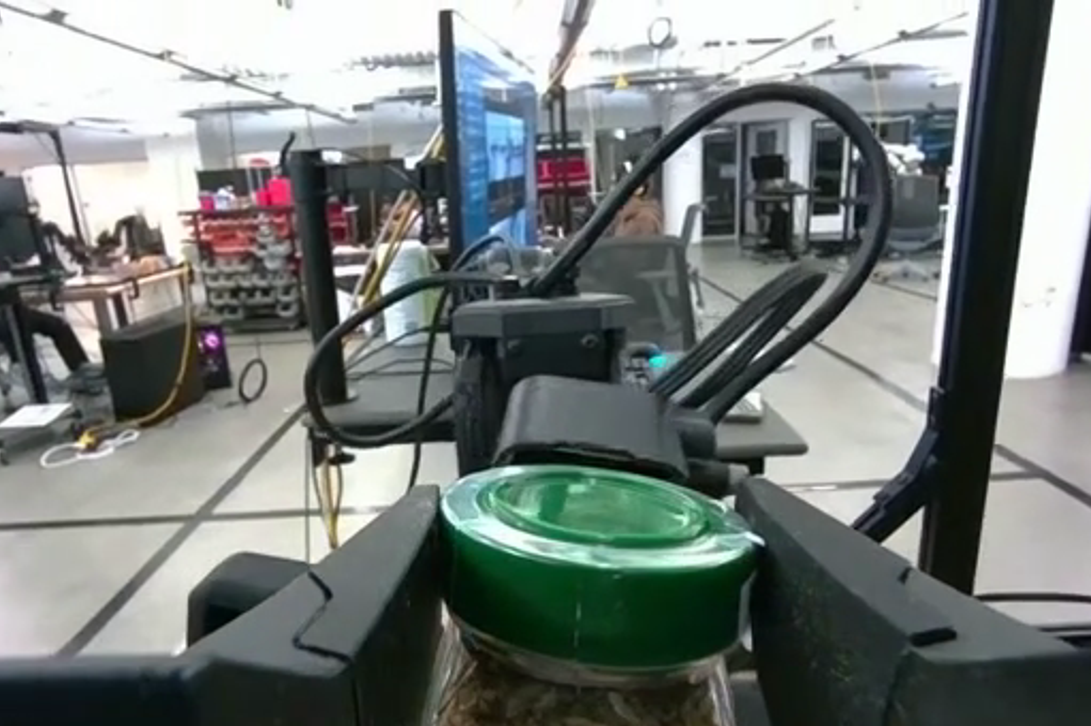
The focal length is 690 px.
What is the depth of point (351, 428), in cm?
107.9
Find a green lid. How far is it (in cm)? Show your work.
Location: (601, 562)
Edge pixels: (444, 536), (739, 595)
Apparent size = sqrt((739 - 444)**2 + (595 - 536)**2) = 301 px
Physical size ~ 3.8 cm
Distance from the camera = focal length * physical size / apparent size = 690 * 3.8 / 301 = 8.7 cm
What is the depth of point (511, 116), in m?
1.060
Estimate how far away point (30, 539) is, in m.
3.019
